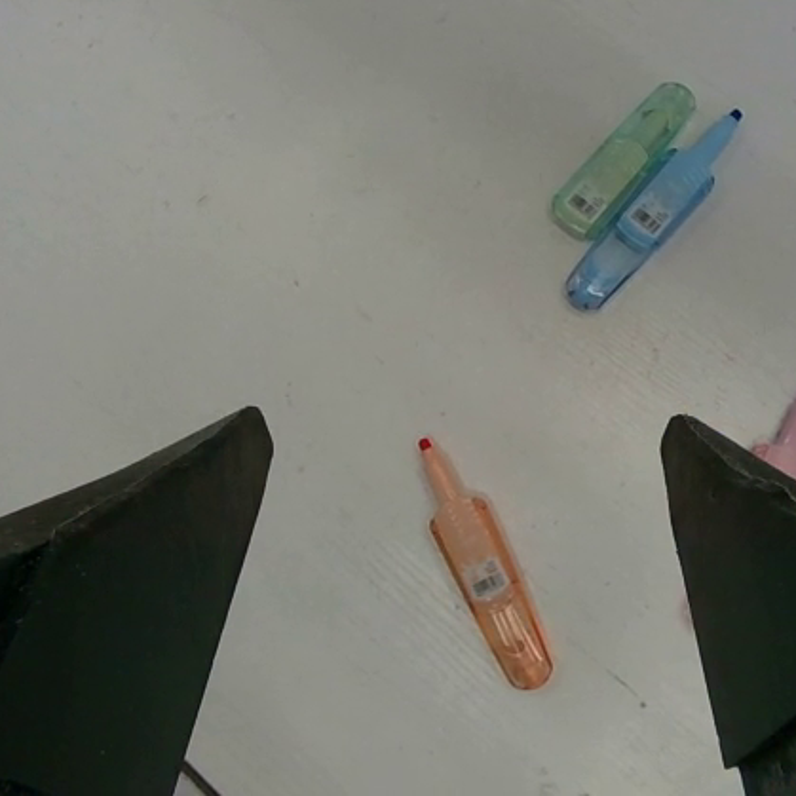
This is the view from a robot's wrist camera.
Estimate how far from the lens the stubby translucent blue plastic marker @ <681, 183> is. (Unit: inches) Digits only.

13.2

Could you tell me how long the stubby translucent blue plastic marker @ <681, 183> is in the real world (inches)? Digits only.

4.6

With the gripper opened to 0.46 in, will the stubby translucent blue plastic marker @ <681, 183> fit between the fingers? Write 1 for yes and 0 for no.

0

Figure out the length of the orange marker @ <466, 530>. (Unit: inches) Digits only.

4.6

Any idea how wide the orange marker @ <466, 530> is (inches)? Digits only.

1.0

